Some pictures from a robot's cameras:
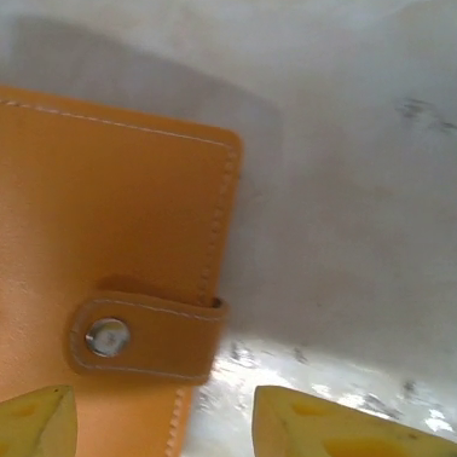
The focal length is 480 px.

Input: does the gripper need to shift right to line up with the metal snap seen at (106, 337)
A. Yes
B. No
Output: B
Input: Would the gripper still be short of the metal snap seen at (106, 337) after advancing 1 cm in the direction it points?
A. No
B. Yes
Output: B
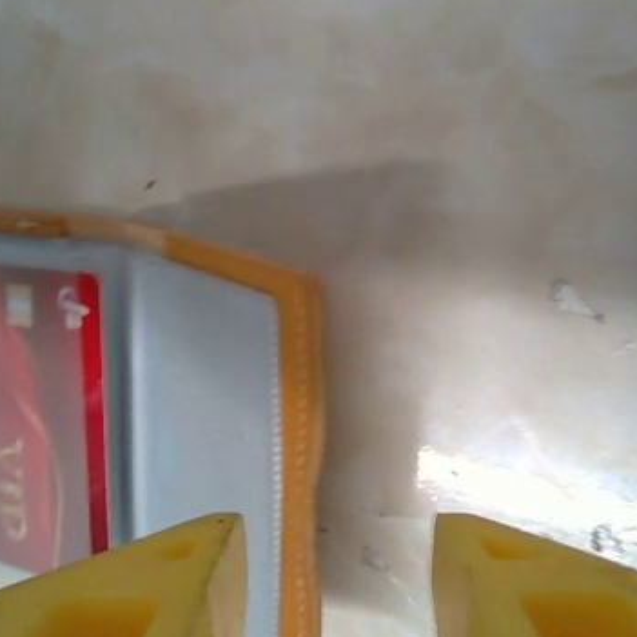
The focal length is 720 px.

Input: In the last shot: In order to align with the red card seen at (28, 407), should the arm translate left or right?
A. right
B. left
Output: B
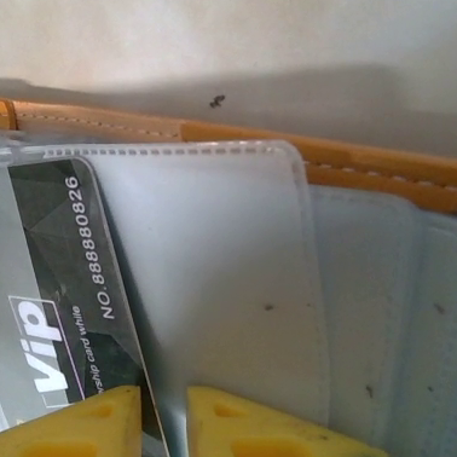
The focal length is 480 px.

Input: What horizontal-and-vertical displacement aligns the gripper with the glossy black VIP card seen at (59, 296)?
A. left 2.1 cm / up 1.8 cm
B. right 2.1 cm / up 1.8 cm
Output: A
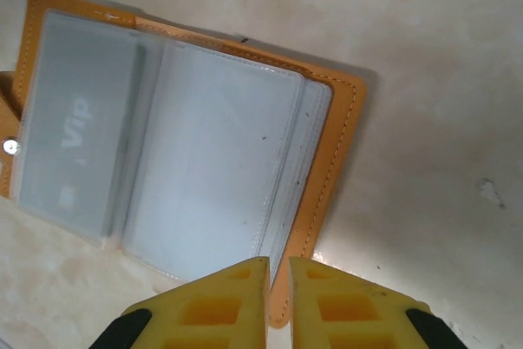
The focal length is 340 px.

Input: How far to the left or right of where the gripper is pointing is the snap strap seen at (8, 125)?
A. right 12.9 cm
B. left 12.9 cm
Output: B
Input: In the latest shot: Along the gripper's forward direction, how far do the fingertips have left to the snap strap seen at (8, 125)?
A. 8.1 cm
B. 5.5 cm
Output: A
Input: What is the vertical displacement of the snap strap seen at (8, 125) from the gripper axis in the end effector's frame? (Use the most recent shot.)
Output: up 1.0 cm
